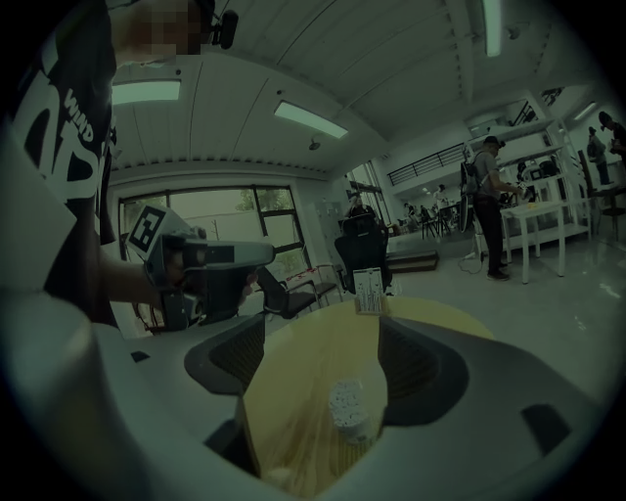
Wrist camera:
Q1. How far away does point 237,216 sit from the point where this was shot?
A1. 9.2 ft

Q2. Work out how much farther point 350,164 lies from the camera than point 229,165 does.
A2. 3.8 ft

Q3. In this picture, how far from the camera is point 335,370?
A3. 0.8 ft

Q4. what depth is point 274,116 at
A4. 5.6 ft

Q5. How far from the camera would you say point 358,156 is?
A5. 10.7 ft

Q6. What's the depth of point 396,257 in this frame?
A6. 9.8 ft

